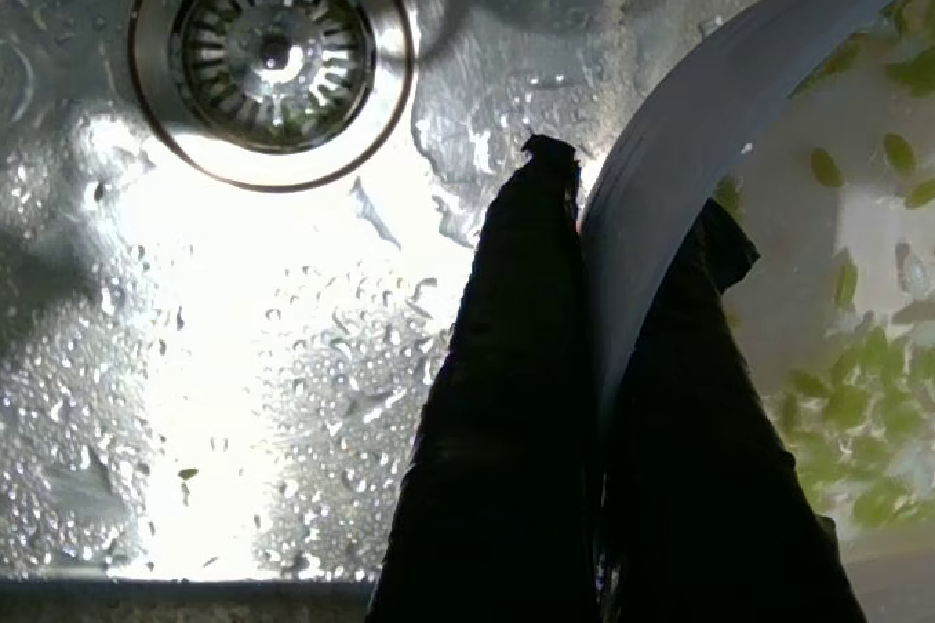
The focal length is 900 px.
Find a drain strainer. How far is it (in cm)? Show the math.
Pixel: (268, 19)
Edge pixels: (131, 51), (408, 51)
Span in the image = 408 - 131 = 277 px
True span ≈ 11.5 cm
Depth = focal length · true span / span in the image = 900 · 11.5 / 277 = 37.4 cm
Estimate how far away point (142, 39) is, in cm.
37.0
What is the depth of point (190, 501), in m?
0.442
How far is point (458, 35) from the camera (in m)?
0.392
